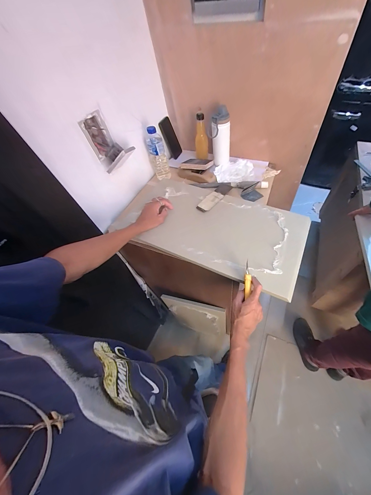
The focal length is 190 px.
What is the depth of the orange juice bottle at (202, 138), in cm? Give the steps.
Edge pixels: (200, 111), (202, 159)
Physical size ~ 22.6 cm
Size in the image = sqrt((202 - 200)**2 + (159 - 111)**2) = 48 px
Distance = focal length * physical size / size in the image = 190 * 22.6 / 48 = 89.5 cm
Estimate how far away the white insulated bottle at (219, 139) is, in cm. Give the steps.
Edge pixels: (220, 104), (220, 165)
Physical size ~ 26.3 cm
Size in the image = 165 - 104 = 61 px
Distance = focal length * physical size / size in the image = 190 * 26.3 / 61 = 81.9 cm
